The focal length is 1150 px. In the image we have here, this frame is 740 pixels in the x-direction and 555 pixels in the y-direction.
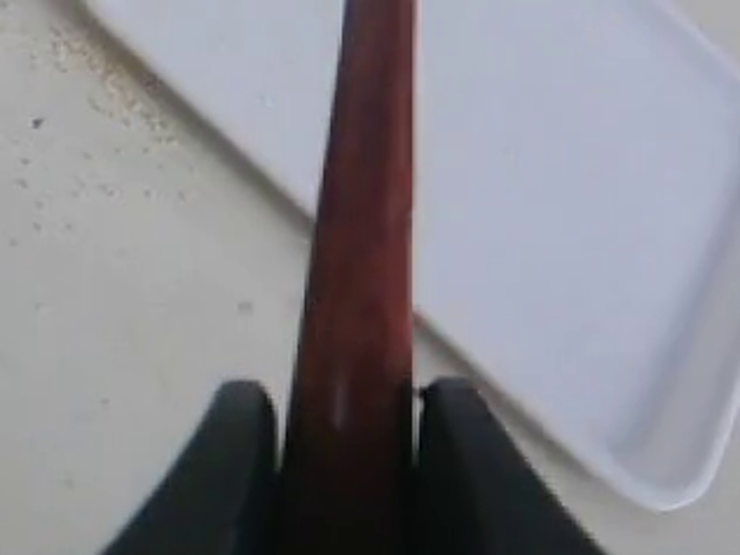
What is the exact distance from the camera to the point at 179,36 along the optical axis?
348 mm

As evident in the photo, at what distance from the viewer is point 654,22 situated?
470 mm

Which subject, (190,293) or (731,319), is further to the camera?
(731,319)

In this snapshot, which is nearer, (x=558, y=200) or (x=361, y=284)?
(x=361, y=284)

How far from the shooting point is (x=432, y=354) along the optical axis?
1.158ft

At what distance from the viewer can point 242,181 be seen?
0.34m

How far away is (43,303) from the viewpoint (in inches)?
11.71

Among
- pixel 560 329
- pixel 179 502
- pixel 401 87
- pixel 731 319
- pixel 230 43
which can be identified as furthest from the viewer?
pixel 731 319

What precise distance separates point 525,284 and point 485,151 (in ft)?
0.16

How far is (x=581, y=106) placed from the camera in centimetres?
42.9

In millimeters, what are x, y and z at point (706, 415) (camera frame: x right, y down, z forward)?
(111, 45, 392)

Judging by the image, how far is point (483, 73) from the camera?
0.41 meters

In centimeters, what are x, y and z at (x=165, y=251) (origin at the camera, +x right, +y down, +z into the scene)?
(-5.7, -0.7, 32.0)

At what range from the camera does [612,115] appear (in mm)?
435

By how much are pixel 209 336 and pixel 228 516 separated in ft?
0.76

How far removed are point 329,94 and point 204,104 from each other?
0.157ft

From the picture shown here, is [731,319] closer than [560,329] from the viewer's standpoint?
No

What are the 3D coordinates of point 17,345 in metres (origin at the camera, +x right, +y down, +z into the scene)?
(-0.088, 0.017, 0.290)

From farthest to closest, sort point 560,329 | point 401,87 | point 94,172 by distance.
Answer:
point 560,329 → point 94,172 → point 401,87

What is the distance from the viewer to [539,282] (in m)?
0.39

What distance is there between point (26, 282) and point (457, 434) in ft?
0.71

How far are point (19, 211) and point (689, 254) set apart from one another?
24.3cm

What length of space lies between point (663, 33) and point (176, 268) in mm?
249
